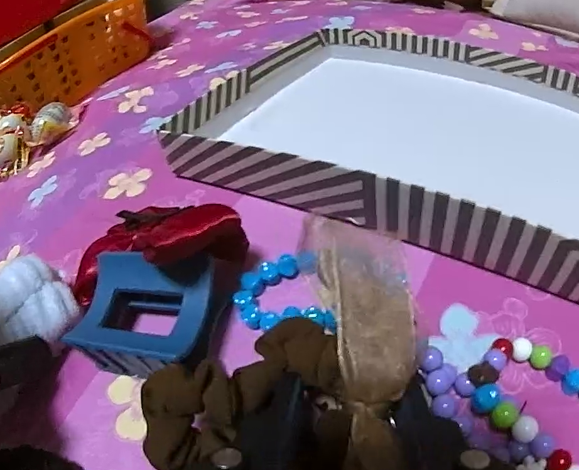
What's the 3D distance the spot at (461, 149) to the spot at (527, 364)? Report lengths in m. 0.153 metres
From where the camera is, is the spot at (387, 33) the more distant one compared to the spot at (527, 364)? yep
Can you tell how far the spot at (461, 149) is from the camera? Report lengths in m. 0.230 metres
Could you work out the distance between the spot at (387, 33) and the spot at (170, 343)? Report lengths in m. 0.328 metres
